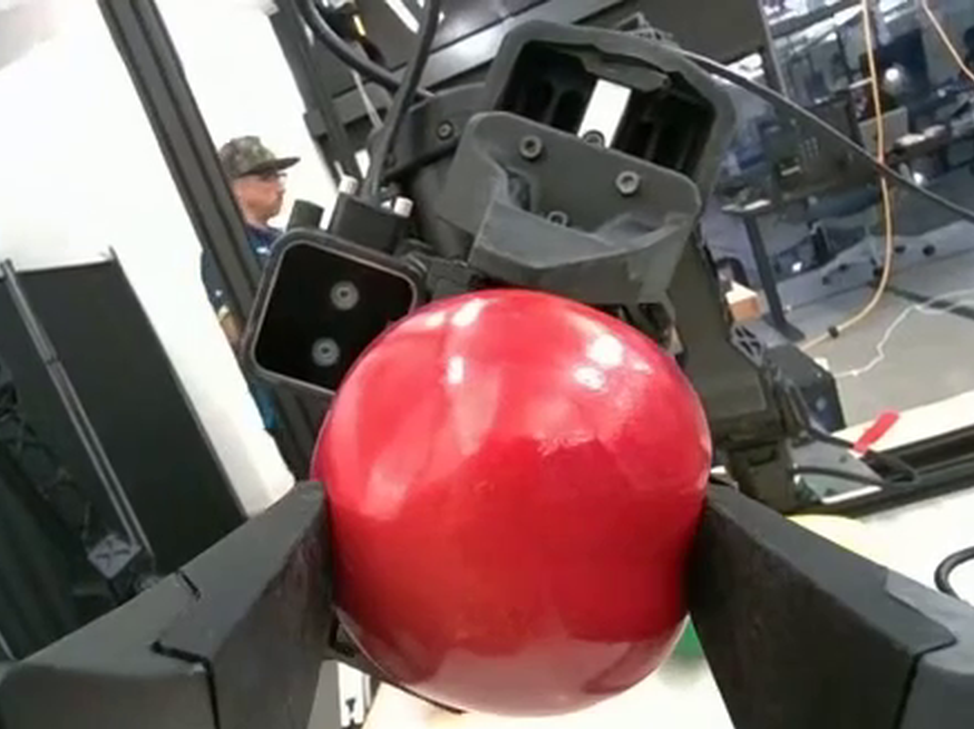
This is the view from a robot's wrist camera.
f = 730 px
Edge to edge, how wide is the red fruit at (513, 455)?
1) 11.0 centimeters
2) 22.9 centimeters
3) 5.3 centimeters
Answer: 3)
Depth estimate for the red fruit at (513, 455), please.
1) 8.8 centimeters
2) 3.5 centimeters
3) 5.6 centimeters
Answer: 1)
